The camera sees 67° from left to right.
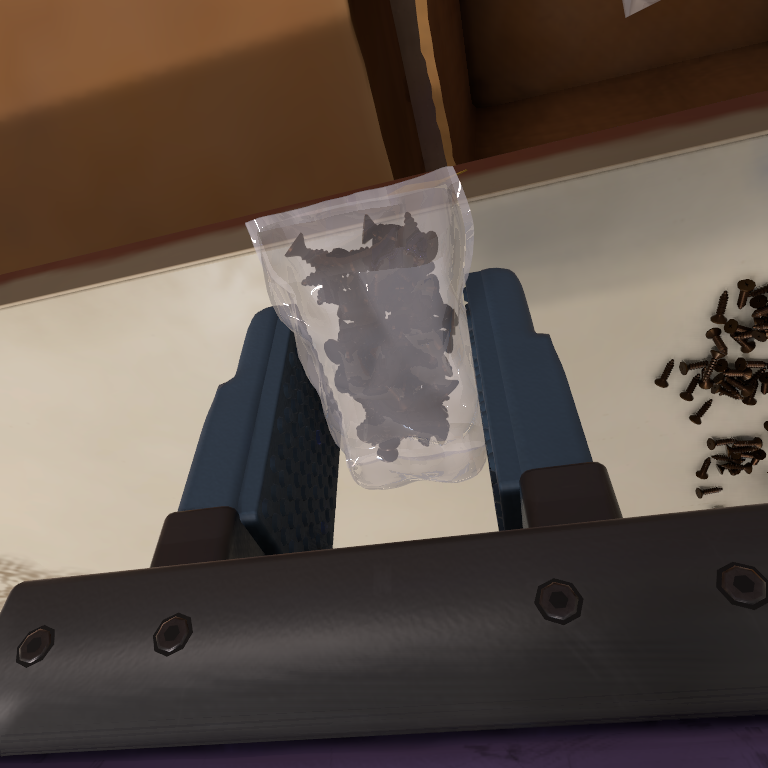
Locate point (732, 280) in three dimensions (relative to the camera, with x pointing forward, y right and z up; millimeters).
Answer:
(196, 119, 35)

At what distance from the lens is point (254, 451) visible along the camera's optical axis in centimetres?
9.3

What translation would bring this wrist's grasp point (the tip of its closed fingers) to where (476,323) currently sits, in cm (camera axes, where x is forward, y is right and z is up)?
(-2.8, 1.4, 0.4)

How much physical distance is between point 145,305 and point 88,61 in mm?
273

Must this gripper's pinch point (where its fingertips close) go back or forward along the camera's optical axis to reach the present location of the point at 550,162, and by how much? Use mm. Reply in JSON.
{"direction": "forward", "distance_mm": 47}

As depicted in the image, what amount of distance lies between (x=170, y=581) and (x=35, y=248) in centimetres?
50.3

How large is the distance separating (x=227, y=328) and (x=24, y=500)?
0.17m

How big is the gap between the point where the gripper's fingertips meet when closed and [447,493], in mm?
171

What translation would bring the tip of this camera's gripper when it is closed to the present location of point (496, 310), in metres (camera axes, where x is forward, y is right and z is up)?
(-0.027, 0.018, 0.006)

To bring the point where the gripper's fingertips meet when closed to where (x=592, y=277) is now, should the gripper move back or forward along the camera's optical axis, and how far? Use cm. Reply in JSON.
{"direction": "forward", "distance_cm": 6.4}

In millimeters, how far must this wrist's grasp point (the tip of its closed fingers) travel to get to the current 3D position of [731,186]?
121

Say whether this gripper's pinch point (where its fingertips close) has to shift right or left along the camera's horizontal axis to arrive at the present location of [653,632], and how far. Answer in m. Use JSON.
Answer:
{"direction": "right", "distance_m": 0.023}

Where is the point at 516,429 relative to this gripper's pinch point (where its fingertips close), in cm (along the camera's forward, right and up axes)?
(-4.7, 1.7, -1.4)

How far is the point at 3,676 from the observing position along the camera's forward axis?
0.07m

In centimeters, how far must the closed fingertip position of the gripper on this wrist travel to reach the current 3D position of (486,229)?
7.3

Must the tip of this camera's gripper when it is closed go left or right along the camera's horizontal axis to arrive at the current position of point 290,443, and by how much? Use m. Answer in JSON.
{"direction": "left", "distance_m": 0.019}

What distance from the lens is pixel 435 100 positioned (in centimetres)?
24.9

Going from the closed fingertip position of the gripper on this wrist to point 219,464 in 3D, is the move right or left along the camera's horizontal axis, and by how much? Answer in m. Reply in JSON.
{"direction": "left", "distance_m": 0.029}

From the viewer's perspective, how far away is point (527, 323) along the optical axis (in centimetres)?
10.1

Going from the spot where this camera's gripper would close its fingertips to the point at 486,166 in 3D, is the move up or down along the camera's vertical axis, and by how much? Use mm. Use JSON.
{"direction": "up", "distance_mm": 64}
